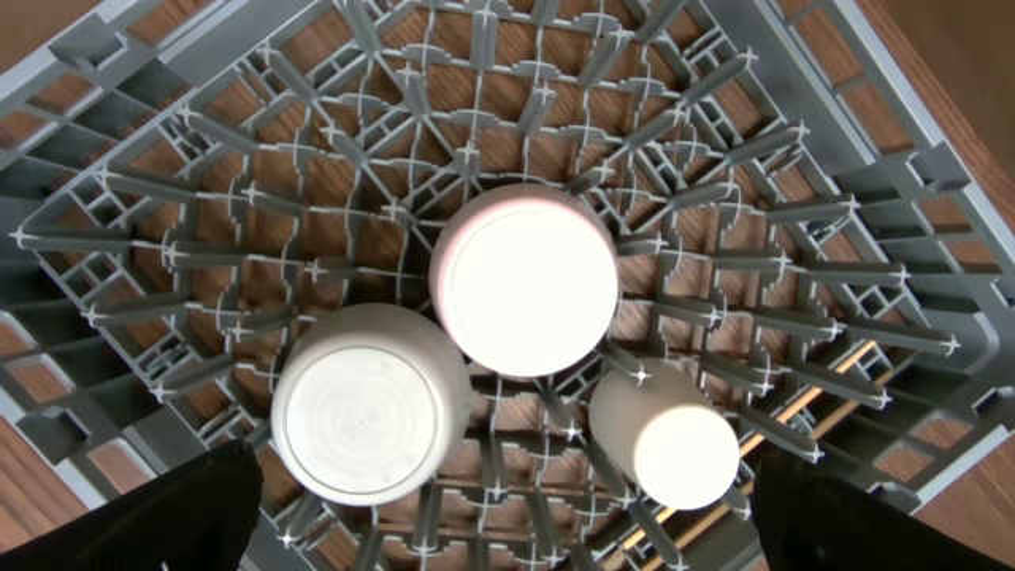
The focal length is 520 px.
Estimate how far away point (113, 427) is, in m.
0.298
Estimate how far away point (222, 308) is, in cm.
33.3
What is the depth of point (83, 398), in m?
0.296
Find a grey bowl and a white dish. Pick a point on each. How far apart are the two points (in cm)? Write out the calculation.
Grey bowl: pixel (368, 408), depth ≈ 27.8 cm
White dish: pixel (524, 284), depth ≈ 27.7 cm
Offset across the image ≈ 10.7 cm
Depth offset = 27.8 - 27.7 = 0.1 cm
Straight-line distance = sqrt(offset across the image^2 + depth offset^2) = sqrt(10.7^2 + 0.1^2) = 10.7 cm
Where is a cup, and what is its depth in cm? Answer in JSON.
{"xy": [666, 436], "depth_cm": 27.2}
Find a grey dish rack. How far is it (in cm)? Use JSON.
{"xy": [143, 175], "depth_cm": 31.6}
